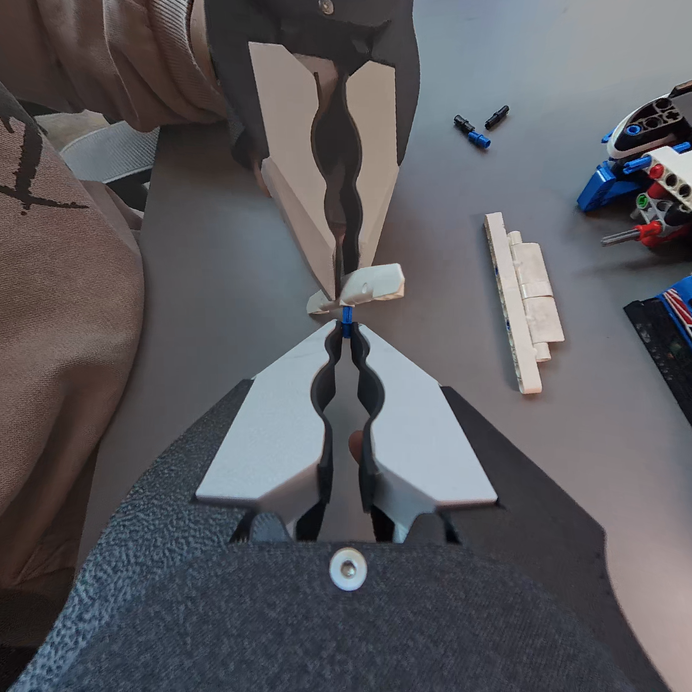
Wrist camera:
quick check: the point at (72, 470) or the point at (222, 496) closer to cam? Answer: the point at (222, 496)
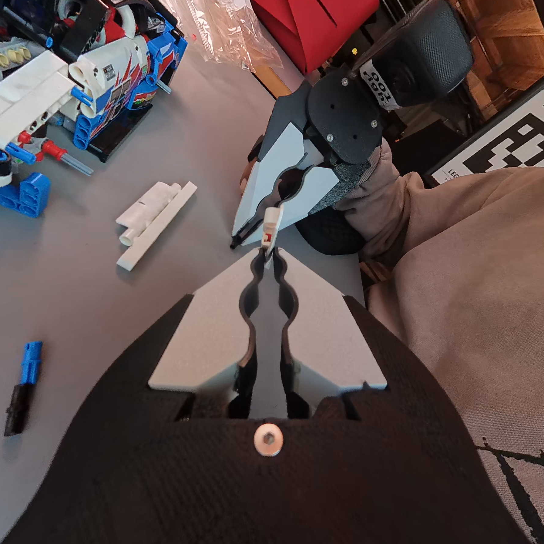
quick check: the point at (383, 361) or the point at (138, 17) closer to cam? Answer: the point at (383, 361)
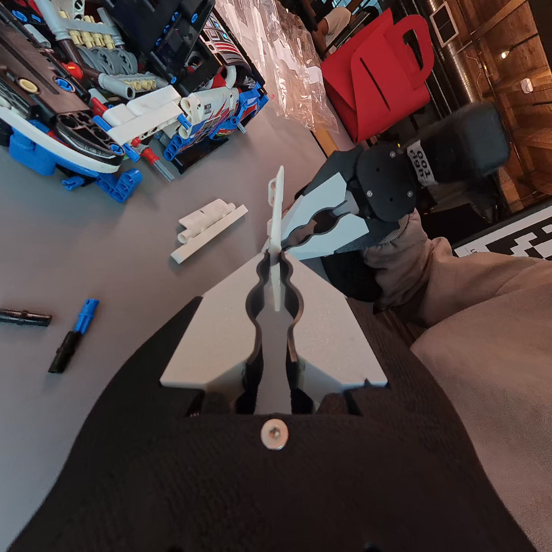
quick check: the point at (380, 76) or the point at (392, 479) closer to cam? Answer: the point at (392, 479)
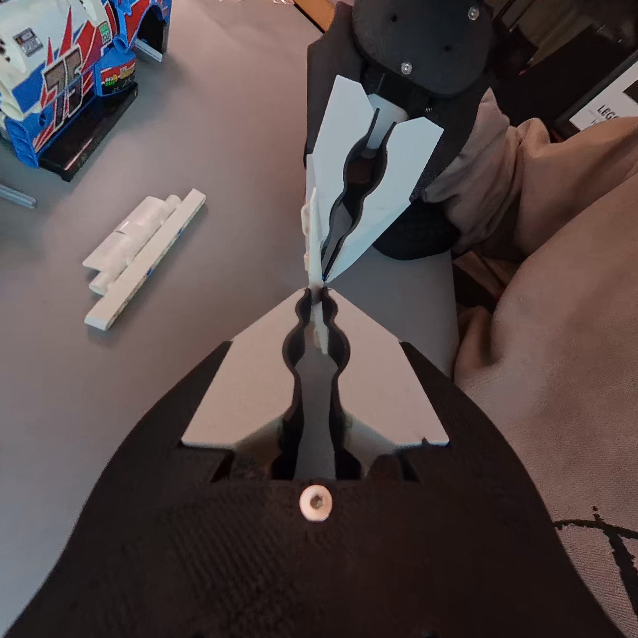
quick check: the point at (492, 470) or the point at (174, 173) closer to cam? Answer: the point at (492, 470)
